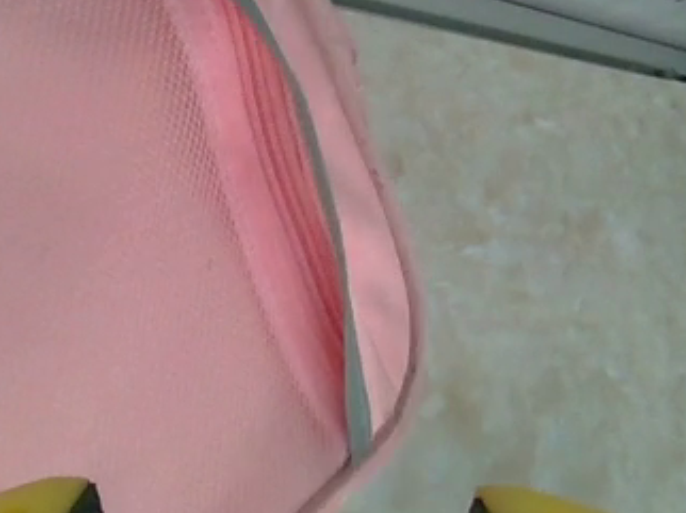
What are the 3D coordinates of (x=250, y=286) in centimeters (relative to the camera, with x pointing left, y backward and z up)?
(2.8, -25.2, -0.9)

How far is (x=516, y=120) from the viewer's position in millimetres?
538

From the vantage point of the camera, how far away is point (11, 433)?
0.194m

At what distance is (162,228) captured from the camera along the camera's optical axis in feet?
0.762

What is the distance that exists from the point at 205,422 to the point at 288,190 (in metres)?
0.073

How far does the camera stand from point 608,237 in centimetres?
59.4

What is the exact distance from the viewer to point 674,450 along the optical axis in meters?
0.621

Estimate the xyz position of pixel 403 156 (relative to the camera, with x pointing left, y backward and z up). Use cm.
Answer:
(-3.3, -46.5, 5.5)

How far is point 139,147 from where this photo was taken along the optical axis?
22.8 centimetres

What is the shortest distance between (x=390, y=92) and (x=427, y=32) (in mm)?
53

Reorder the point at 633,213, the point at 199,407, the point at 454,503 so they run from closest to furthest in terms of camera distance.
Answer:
the point at 199,407 → the point at 454,503 → the point at 633,213

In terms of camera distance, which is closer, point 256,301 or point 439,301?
point 256,301

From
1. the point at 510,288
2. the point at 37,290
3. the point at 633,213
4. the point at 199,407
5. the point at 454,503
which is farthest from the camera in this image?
the point at 633,213

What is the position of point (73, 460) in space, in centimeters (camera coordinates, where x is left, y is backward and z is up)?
(6.7, -20.6, -5.1)

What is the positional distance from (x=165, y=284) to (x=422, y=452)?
0.255 m

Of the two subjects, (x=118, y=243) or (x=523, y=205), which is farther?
(x=523, y=205)

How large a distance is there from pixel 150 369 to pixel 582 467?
15.36 inches

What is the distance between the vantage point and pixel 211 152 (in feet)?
0.797

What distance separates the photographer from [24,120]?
20.5 centimetres

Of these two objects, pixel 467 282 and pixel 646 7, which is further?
pixel 646 7

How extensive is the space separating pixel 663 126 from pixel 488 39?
0.664 ft

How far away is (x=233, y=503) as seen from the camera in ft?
0.775

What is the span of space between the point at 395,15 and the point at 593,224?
210 millimetres
